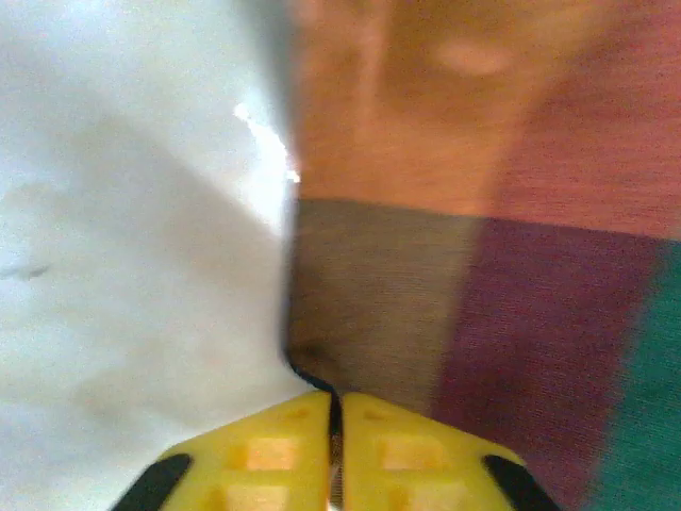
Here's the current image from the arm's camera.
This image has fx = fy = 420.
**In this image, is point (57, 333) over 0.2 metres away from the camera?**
no

